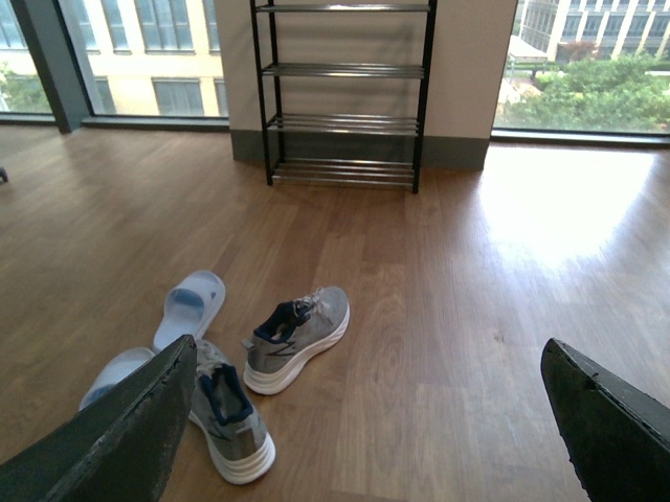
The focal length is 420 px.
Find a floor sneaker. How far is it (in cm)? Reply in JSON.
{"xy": [241, 443], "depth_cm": 53.2}
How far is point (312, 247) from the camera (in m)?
1.093
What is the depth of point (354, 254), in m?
1.063
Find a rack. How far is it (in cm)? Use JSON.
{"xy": [345, 172], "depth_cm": 154.6}
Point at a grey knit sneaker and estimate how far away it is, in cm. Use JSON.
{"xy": [308, 324], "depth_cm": 72.6}
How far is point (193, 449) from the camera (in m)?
0.608
